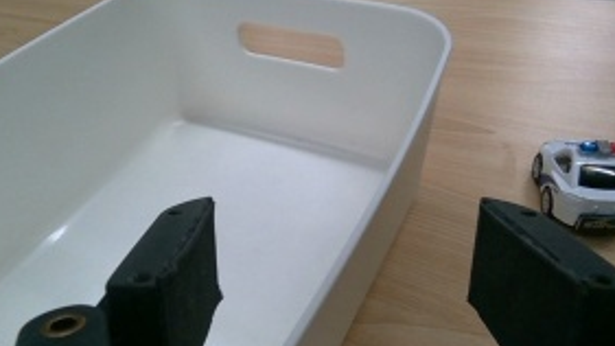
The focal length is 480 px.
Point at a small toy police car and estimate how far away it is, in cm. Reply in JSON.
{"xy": [592, 193], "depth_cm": 22.6}
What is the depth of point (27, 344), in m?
0.06
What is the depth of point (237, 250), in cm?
25.8
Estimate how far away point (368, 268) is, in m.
0.19
